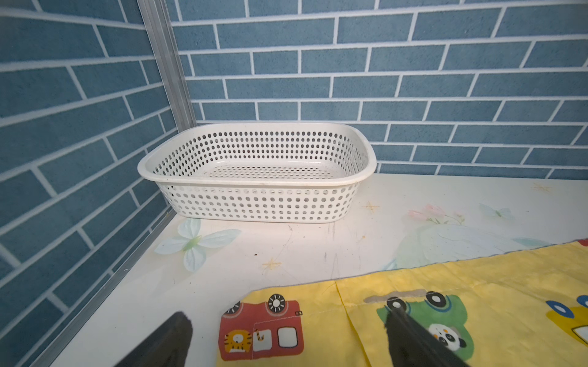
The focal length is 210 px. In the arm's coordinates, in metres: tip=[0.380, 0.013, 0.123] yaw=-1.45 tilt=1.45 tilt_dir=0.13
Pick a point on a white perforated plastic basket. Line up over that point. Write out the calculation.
White perforated plastic basket: at (260, 171)
Spot straight below the gripper: below the image
Offset right in the image ≈ -0.062 m
Offset up in the image ≈ 0.341 m
Image right, in the arm's axes = (cos(yaw), sin(yaw)) = (cos(-1.45), sin(-1.45)) = (0.121, -0.993)
Image up, in the arm's axes = (-sin(yaw), cos(yaw)) = (0.993, 0.121)
Move = offset right × image right + offset up × image up = -0.062 × (0.121, -0.993) + 0.341 × (0.993, 0.121) = (0.331, 0.103) m
Goal = tip + move = (0.380, 0.013) + (0.331, 0.103) = (0.711, 0.116) m
Length of the move = √(0.331² + 0.103²) = 0.347 m
Lined up before the move (within 0.02 m)? 0.347 ≥ 0.02, so no
